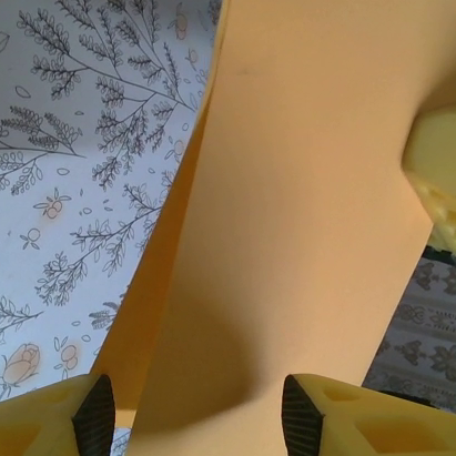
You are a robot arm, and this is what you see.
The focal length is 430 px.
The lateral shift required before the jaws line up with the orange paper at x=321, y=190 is 1.0in right.
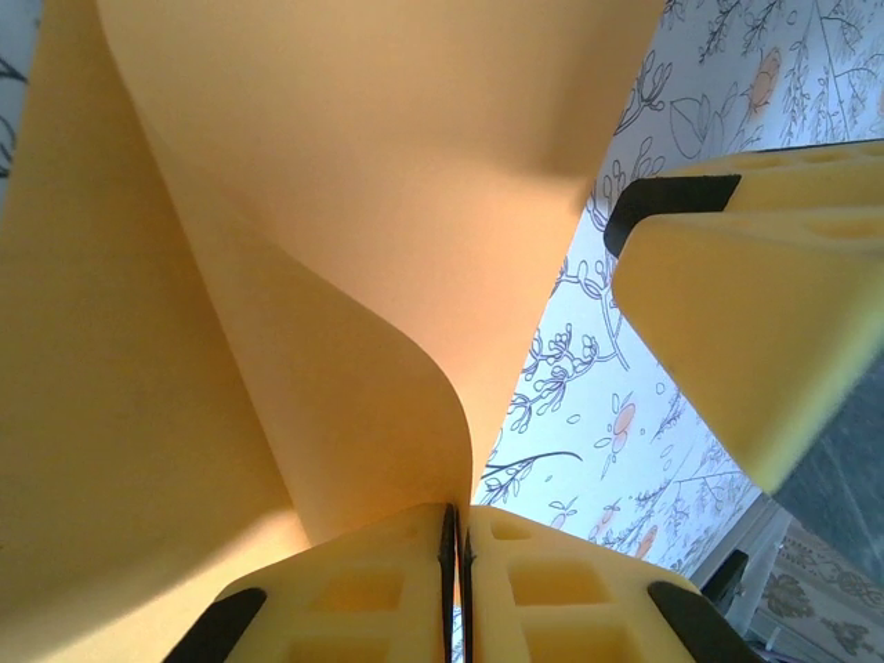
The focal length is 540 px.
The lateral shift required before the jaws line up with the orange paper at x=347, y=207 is 0.7in left.
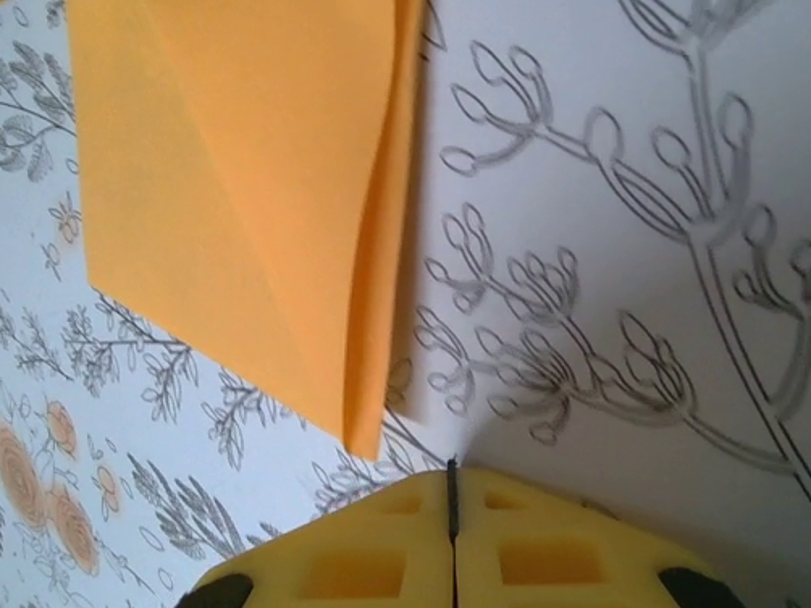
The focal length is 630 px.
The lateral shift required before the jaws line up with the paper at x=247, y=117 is 1.3in left.
